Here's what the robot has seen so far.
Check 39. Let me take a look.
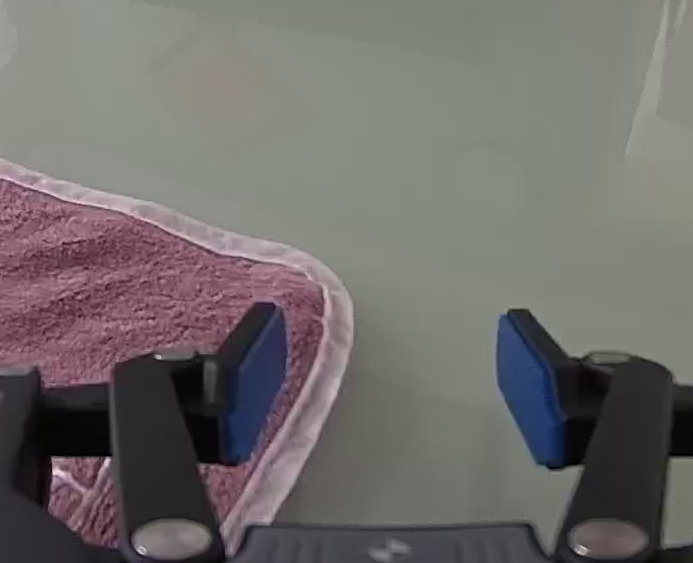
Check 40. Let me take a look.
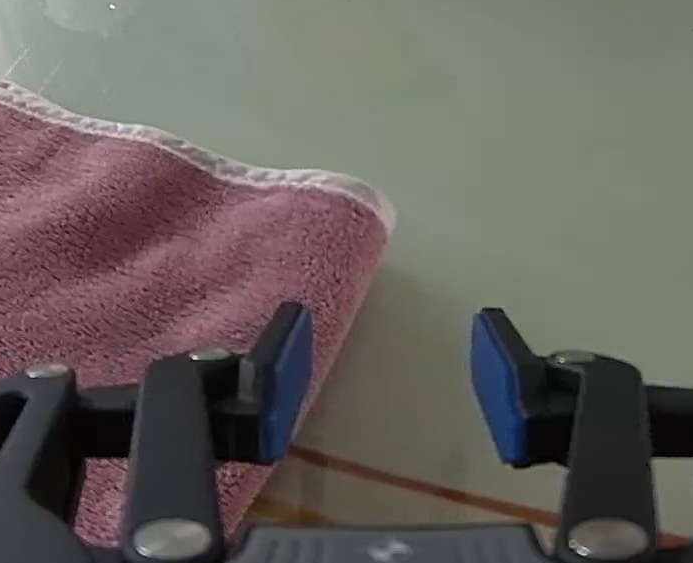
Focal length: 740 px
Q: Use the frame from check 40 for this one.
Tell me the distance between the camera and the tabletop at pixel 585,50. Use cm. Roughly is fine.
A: 28
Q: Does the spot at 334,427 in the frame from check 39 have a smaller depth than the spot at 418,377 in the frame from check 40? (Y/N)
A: Y
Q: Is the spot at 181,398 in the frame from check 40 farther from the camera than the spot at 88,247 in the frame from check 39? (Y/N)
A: N
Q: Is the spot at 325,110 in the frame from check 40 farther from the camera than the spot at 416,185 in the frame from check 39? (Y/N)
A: Y
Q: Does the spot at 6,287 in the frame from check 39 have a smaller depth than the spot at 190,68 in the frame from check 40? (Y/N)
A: Y
